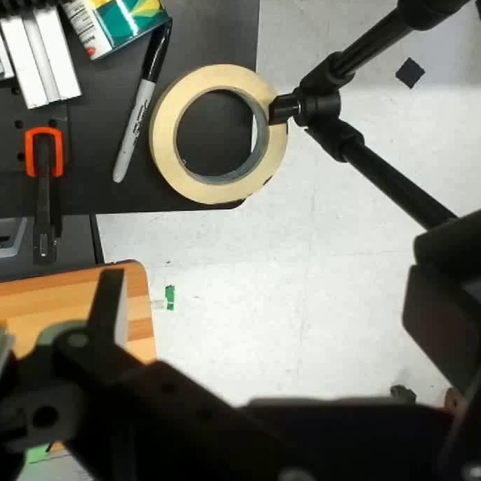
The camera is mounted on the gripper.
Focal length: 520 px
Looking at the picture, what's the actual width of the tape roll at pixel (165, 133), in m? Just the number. 0.100
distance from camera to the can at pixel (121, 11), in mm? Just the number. 345
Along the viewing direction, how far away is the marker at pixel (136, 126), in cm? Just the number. 39.4
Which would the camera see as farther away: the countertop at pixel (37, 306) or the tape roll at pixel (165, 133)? countertop
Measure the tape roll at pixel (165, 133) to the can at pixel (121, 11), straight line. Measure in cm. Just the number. 9.2
